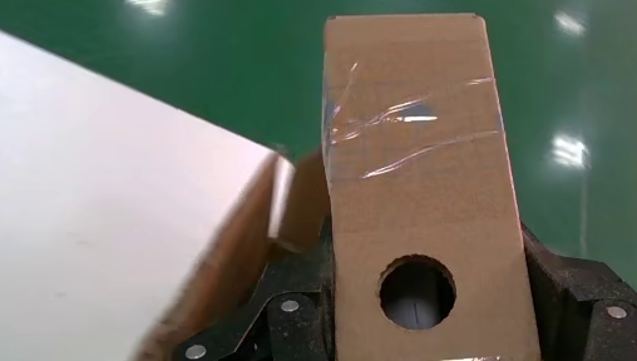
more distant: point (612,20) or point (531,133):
Point (612,20)
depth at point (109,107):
63.2 cm
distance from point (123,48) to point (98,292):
30.1 cm
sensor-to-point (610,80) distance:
78.5 cm
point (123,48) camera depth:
68.0 cm
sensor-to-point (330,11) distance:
76.6 cm
